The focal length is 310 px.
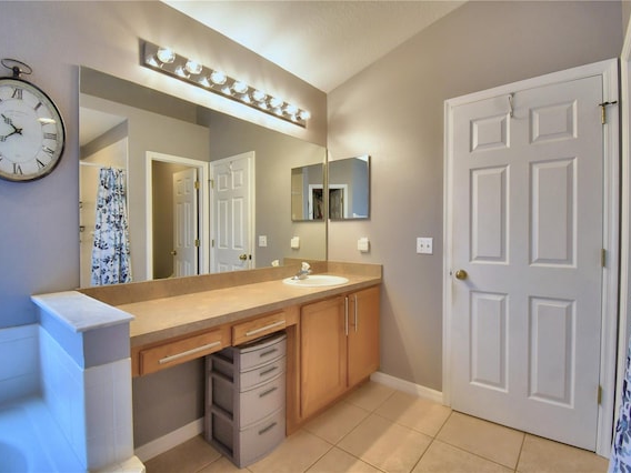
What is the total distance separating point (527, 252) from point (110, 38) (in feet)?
8.16

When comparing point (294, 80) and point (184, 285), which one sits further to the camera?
point (294, 80)

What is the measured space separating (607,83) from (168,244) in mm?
2491

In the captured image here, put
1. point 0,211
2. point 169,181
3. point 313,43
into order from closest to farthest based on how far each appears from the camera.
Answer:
point 0,211 < point 169,181 < point 313,43

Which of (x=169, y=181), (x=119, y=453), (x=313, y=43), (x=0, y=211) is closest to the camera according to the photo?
(x=119, y=453)

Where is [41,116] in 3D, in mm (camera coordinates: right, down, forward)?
(-1143, -505, 1349)

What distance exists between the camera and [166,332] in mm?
1226

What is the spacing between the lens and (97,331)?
0.96 m

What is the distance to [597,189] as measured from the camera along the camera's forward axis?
1.60 meters

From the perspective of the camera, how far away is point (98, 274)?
1516 millimetres

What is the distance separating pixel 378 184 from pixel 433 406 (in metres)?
1.65

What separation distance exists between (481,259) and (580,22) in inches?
55.2

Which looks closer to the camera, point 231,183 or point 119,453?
point 119,453

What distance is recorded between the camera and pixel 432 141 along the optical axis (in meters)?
2.16

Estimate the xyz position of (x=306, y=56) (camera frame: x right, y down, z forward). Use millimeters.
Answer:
(-65, -1326, 2293)

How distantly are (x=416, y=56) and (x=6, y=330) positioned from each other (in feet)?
9.04

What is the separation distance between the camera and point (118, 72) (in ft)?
5.17

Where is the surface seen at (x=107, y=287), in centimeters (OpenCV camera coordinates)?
(-99, 24, 153)

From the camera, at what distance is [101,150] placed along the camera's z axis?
1525mm

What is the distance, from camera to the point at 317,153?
2698mm

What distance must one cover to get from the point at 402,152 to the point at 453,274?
960 mm

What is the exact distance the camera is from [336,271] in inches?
106

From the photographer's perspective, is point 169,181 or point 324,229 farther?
point 324,229
